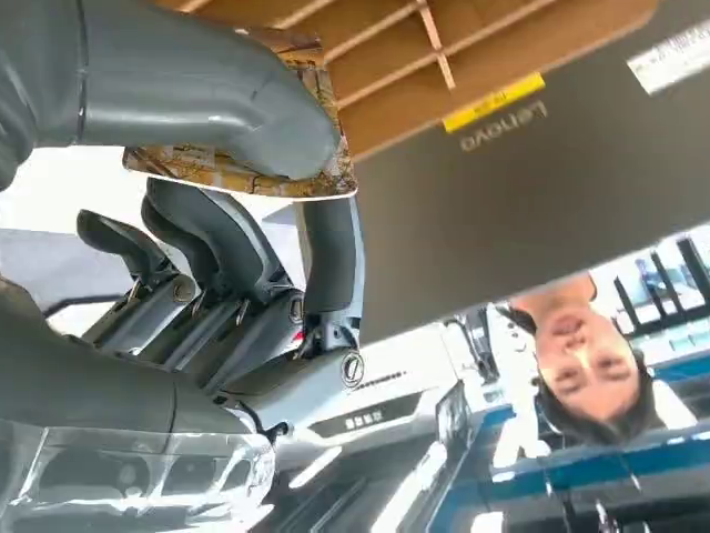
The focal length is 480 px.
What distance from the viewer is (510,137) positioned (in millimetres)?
344

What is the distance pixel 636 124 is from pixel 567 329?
580 mm

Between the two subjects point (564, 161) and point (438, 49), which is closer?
point (438, 49)

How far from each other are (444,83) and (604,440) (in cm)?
73.0

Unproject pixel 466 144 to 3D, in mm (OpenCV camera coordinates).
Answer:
(81, -89, 359)

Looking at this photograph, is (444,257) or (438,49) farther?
(444,257)

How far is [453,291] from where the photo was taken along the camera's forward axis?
1.079 ft

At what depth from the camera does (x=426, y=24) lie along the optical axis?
8.41 inches

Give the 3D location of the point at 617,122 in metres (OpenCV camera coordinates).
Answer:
(0.165, -0.091, 0.314)

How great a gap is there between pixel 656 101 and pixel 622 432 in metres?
0.628

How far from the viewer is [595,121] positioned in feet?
1.051

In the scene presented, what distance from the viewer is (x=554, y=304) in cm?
86.4

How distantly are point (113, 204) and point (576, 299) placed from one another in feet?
2.433

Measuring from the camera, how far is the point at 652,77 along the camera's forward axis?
12.32 inches

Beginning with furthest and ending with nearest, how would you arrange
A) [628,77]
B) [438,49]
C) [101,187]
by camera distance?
[101,187]
[628,77]
[438,49]

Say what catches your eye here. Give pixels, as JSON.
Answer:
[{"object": "patterned card", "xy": [235, 177]}]

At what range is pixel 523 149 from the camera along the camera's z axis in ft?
1.107

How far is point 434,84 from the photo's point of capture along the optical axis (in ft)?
0.837
